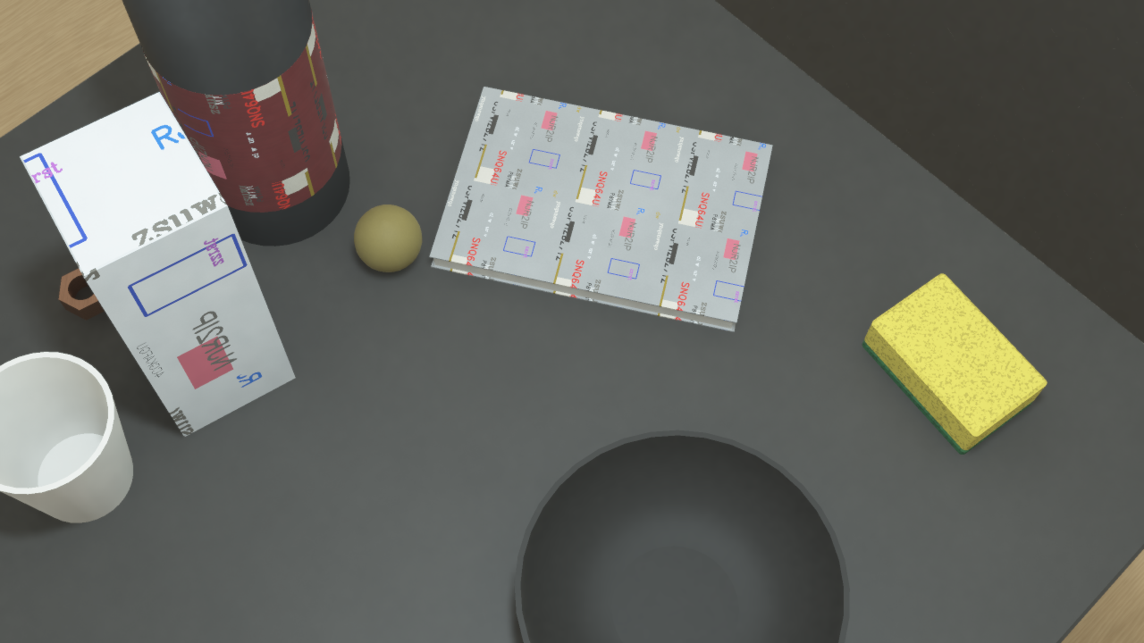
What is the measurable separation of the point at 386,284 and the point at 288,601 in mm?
196

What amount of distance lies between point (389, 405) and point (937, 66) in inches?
26.09

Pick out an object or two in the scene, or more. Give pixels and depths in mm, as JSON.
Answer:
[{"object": "sponge", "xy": [953, 363], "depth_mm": 782}, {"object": "ball", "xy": [388, 238], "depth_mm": 805}]

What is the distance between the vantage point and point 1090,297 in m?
1.278

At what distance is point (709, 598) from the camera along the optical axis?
2.456 ft

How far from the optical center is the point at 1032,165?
1.220m

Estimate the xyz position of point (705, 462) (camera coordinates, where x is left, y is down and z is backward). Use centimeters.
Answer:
(-7.2, 7.6, -75.7)

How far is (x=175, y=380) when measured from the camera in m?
0.732

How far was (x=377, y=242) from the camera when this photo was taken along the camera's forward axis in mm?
805

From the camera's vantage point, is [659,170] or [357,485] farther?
[659,170]

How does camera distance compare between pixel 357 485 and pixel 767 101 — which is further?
pixel 767 101

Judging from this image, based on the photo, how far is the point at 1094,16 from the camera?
1055 millimetres

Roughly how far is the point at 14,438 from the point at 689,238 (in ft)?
1.290

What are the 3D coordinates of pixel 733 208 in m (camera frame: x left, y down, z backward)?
(-0.097, -0.068, -0.845)

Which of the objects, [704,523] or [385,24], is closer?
[704,523]

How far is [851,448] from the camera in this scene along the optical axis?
79.2 centimetres

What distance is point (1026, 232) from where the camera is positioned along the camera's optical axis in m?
1.287

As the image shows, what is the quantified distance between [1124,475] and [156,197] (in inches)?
21.26
